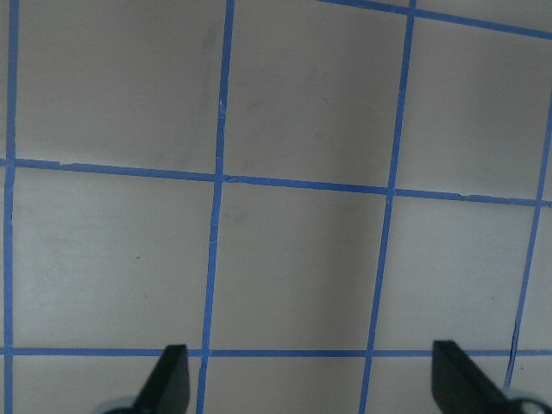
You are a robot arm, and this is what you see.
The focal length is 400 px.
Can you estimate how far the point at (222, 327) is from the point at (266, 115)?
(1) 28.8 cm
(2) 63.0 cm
(1) 28.8 cm

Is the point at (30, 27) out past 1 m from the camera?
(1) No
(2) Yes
(1) No

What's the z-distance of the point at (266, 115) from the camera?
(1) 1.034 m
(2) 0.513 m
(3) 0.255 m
(2) 0.513 m

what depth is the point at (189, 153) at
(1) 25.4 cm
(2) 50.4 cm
(2) 50.4 cm

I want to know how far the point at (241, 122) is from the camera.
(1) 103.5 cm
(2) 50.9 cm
(2) 50.9 cm

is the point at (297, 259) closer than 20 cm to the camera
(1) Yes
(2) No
(2) No

